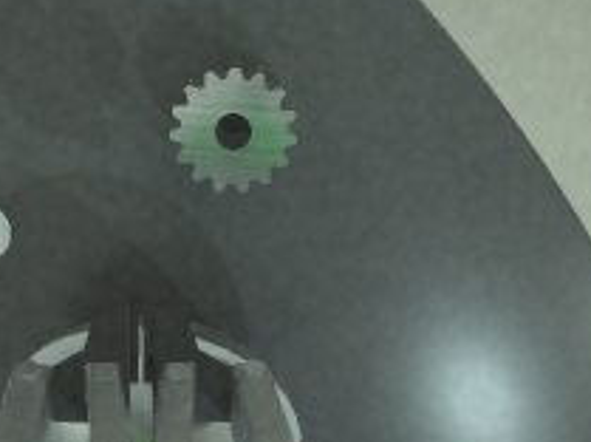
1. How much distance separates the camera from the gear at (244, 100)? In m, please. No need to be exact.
The depth is 0.14 m.
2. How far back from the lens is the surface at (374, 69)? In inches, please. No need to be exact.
The surface at (374, 69) sits about 6 in away.
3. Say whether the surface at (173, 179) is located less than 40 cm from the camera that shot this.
yep
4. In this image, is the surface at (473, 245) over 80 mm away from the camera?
yep
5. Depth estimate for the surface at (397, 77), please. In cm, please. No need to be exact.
16 cm or so.
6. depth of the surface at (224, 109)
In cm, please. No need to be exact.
Approximately 14 cm.
